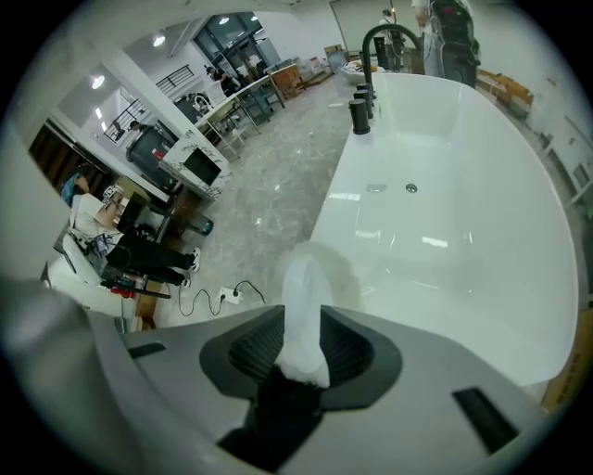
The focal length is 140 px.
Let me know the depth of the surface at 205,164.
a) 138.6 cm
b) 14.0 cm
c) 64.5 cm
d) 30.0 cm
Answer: a
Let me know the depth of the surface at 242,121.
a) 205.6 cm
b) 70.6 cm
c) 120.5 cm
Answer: a
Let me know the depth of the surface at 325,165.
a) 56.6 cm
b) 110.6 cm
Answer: b
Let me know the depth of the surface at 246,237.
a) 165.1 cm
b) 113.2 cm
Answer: b
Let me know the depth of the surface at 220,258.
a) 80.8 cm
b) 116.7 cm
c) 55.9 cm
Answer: b
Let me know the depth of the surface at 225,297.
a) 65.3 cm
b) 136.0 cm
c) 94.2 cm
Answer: c
